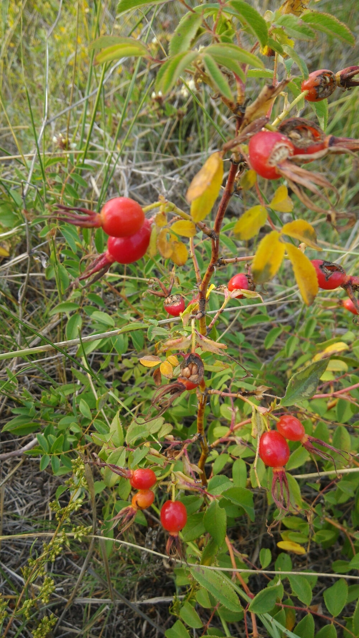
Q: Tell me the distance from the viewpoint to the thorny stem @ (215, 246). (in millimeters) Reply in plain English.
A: Measured from the camera, the thorny stem @ (215, 246) is 178mm away.
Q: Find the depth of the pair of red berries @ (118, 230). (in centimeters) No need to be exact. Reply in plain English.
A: The distance between the lens and the pair of red berries @ (118, 230) is 14cm.
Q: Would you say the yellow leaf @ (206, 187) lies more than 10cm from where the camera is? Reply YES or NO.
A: YES
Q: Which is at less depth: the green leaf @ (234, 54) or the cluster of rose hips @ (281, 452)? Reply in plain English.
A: Comparing the green leaf @ (234, 54) with the cluster of rose hips @ (281, 452), the nearer to the camera is the green leaf.
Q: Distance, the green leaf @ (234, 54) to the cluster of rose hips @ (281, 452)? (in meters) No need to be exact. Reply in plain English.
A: distance from the green leaf @ (234, 54) to the cluster of rose hips @ (281, 452) is roughly 0.15m
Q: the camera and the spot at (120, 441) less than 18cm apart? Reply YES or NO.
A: NO
